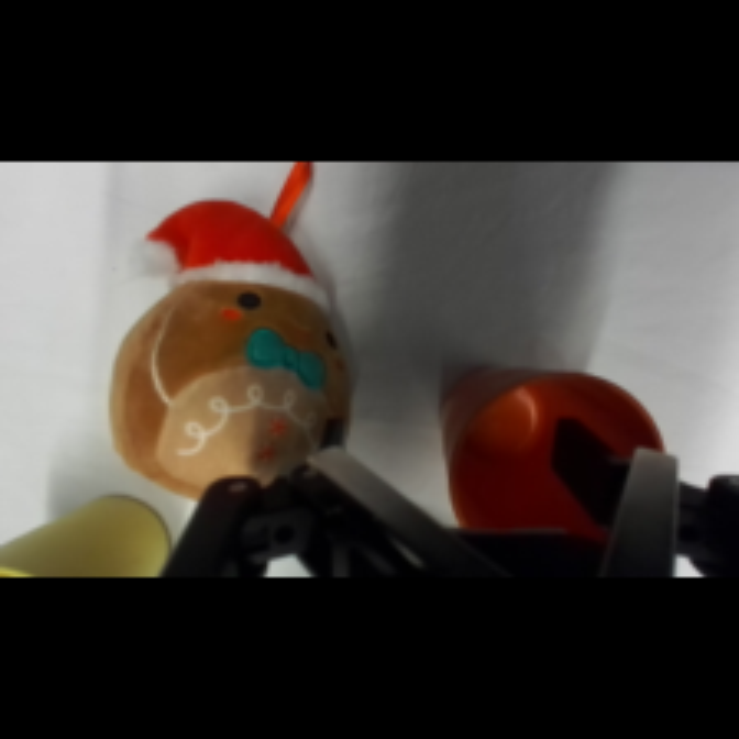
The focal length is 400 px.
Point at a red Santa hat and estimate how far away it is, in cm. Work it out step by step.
Pixel: (212, 239)
Endpoints: (153, 258), (287, 239)
Apparent size = √((287 - 153)² + (258 - 239)²) = 135 px
Physical size ≈ 5.3 cm
Depth = focal length · physical size / apparent size = 400 · 5.3 / 135 = 15.7 cm
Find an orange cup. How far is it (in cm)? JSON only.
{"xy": [499, 427], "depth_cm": 21.9}
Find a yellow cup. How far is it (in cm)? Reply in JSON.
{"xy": [110, 536], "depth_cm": 19.2}
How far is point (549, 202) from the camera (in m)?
0.204
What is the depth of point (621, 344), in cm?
21.5
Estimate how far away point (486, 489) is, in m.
0.187
